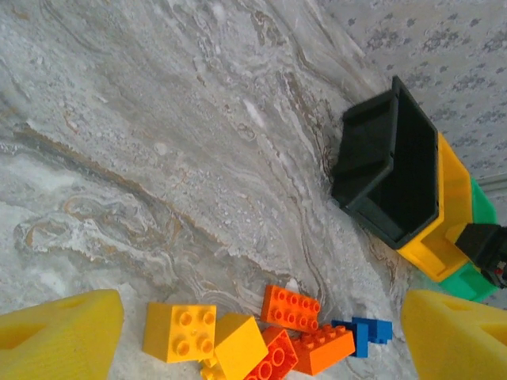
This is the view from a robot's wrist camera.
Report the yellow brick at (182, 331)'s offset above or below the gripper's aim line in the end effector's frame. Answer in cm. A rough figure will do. 9 centimeters down
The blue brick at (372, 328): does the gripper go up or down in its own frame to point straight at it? down
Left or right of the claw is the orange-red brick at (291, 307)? right
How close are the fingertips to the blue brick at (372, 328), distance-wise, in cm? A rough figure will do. 29 centimeters
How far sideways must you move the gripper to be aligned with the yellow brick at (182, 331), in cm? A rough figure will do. 5 centimeters to the left
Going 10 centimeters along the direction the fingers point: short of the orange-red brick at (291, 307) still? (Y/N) Y
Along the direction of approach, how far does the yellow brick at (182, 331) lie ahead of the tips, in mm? 62 millimeters
